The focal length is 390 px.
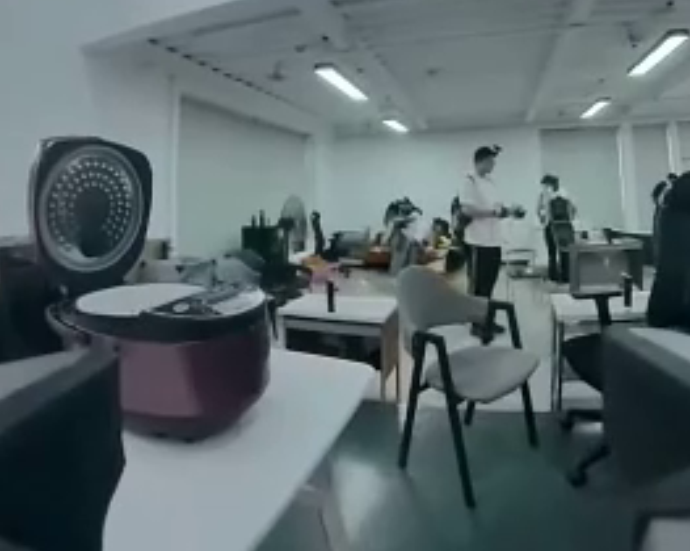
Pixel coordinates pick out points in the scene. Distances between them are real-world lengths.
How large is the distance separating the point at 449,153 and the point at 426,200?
855 millimetres

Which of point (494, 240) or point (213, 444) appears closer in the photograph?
point (213, 444)

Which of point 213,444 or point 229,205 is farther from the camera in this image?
point 229,205

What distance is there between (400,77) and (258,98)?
1.949m

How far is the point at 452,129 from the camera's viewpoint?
19.080 feet

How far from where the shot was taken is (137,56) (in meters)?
3.060

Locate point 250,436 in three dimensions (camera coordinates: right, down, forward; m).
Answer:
(-0.140, 0.247, 0.612)

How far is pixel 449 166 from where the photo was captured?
5978 millimetres

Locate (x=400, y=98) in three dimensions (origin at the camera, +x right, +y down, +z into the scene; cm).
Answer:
(73.6, -232.6, 487.4)

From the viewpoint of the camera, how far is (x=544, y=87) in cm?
412.2

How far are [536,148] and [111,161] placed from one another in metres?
6.163

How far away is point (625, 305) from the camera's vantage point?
67.44 inches

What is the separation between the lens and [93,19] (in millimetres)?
2471

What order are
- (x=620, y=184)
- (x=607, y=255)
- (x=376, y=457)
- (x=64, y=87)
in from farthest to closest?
(x=620, y=184) → (x=607, y=255) → (x=64, y=87) → (x=376, y=457)

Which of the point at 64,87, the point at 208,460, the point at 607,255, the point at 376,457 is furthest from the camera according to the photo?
the point at 607,255

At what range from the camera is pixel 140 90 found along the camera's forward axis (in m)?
3.202

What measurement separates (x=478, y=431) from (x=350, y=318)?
80.9 centimetres

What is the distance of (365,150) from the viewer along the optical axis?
6.452 metres

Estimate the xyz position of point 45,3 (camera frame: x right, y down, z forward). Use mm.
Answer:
(-2367, -1866, 2150)

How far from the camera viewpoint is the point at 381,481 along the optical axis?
1.546 metres

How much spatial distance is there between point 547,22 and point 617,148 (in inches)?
135.46

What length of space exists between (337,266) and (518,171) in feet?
10.702

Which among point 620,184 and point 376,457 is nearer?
point 376,457
